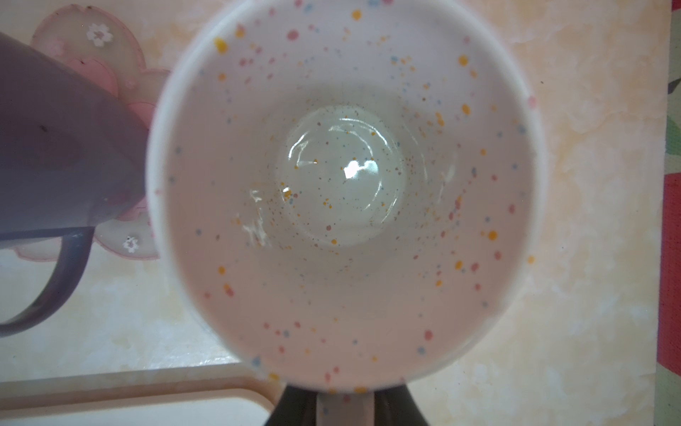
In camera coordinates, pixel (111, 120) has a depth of 12 cm.
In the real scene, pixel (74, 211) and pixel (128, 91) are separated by 9 cm, point to point.
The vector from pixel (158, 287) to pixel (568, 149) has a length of 32 cm.
